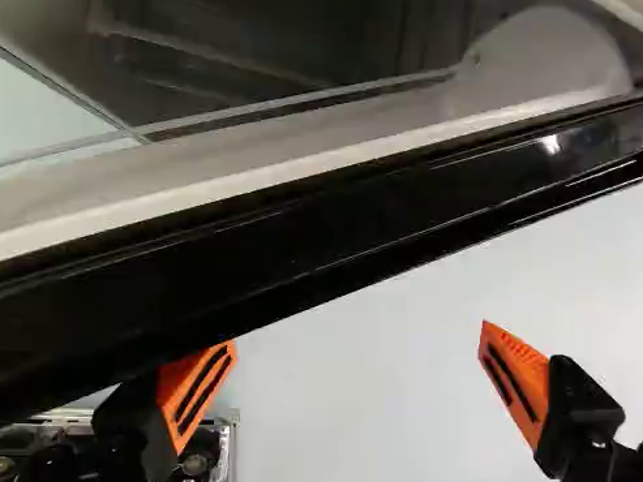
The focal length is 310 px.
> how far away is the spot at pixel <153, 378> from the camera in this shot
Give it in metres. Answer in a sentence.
The z-distance from the camera to the spot at pixel <153, 378> is 0.132 metres.
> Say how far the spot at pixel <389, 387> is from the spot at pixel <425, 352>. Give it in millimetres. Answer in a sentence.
The spot at pixel <425, 352> lies at a distance from the spot at pixel <389, 387> of about 172 millimetres.
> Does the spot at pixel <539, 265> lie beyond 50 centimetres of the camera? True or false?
true
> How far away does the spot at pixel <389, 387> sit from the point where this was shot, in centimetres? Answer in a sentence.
The spot at pixel <389, 387> has a depth from the camera of 99.3 centimetres.
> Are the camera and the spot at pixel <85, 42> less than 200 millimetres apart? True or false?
false
